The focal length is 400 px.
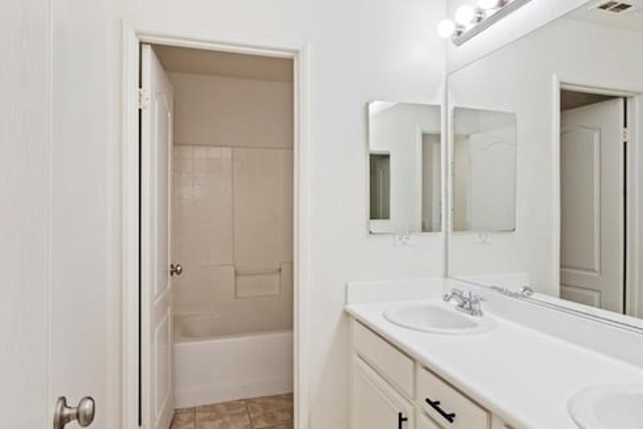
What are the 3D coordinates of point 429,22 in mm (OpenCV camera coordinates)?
(572, -1008, 2137)

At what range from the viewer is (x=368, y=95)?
2.02m

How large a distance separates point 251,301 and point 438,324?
1976 millimetres

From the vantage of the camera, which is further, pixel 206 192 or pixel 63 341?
pixel 206 192

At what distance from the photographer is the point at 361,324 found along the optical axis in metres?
1.83

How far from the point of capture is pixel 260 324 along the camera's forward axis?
3.45 m

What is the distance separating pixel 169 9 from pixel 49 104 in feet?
4.30

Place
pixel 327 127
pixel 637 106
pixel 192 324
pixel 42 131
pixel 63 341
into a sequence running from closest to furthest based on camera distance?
pixel 42 131
pixel 63 341
pixel 637 106
pixel 327 127
pixel 192 324

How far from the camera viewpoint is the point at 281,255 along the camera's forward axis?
3.55m

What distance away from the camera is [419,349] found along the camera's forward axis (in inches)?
52.6

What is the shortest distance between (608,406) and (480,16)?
5.39ft

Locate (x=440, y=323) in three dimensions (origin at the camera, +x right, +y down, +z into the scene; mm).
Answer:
(561, 515, 1874)

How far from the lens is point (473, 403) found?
3.56ft

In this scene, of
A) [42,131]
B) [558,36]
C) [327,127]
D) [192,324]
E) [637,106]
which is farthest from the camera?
[192,324]

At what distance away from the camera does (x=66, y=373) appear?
79cm

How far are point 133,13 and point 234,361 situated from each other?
6.95 ft

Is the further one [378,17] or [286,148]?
[286,148]

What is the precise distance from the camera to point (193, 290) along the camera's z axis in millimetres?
3331

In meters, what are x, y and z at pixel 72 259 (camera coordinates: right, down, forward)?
(-0.55, 0.10, 0.90)

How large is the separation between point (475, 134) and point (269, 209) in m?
1.98

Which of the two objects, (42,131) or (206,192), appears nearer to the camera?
(42,131)

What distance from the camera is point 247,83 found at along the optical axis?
3.42m

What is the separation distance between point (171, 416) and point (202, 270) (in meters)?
1.22
